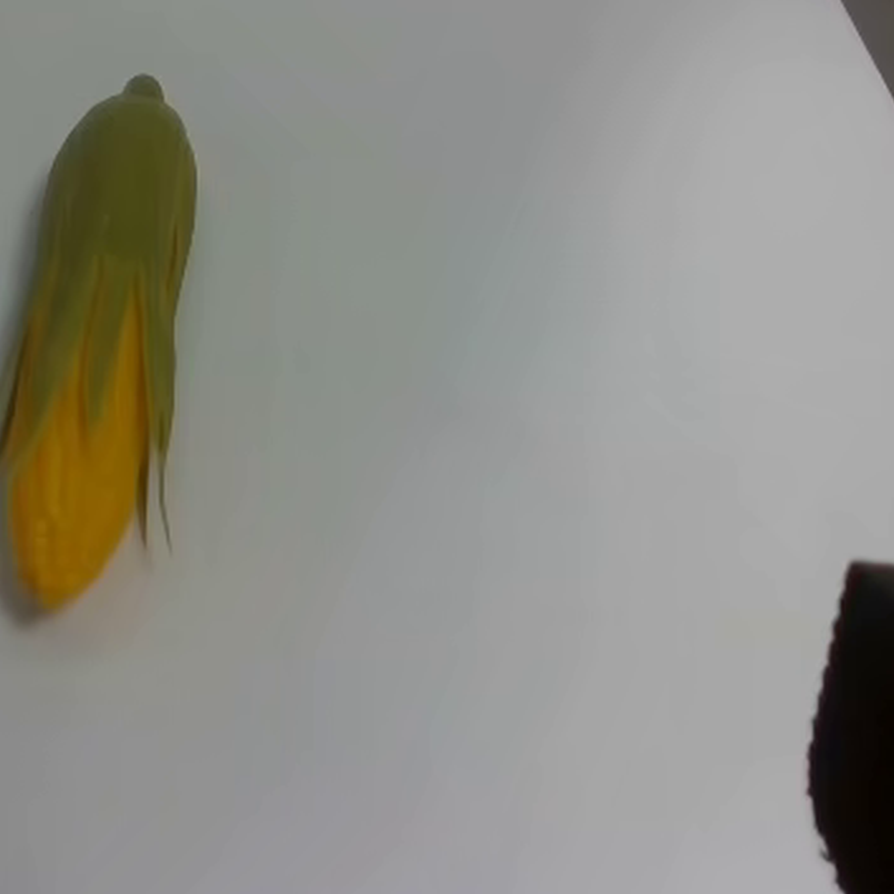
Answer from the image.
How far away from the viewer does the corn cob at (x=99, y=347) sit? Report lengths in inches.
It's roughly 17.5 in from the lens.

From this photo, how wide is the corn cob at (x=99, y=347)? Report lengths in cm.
Somewhere near 4.9 cm.

